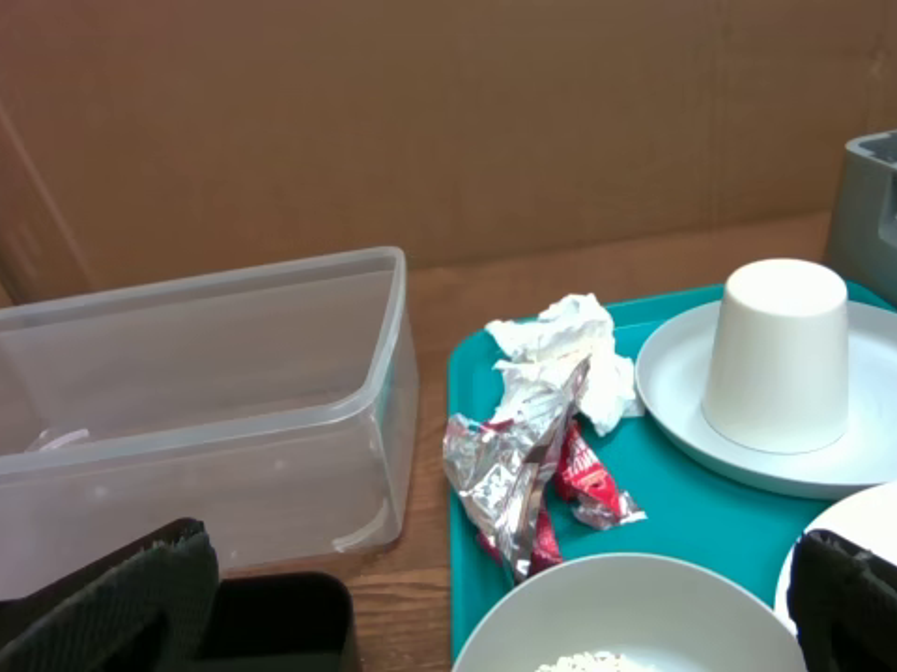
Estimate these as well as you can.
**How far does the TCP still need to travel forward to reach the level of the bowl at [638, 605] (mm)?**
The along-axis distance from the fingertips to the bowl at [638, 605] works out to 90 mm.

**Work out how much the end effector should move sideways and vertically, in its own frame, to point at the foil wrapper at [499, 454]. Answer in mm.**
Aligning the claw with the foil wrapper at [499, 454] in the gripper's frame takes 2 mm to the left and 107 mm down.

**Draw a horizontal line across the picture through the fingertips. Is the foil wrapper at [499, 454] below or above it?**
The foil wrapper at [499, 454] appears above the fingertips in the picture.

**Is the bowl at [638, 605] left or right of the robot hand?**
In this image, the bowl at [638, 605] sits on the gripper's right.

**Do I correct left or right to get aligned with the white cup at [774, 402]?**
The side of the gripper that the white cup at [774, 402] is on is the right.

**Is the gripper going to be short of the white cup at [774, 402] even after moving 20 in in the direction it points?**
No.

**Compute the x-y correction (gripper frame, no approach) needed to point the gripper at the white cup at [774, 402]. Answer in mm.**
The sideways and vertical offset from the gripper's axis to the white cup at [774, 402] is 138 mm to the right and 92 mm down.

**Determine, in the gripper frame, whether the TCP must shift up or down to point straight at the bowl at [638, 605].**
For pointing at the bowl at [638, 605], the required vertical shift in the gripper's own frame is down.

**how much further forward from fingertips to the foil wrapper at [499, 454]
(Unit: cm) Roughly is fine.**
The approach-axis offset between the TCP and the foil wrapper at [499, 454] is 17 cm.

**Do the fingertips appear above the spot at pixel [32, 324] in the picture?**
No.

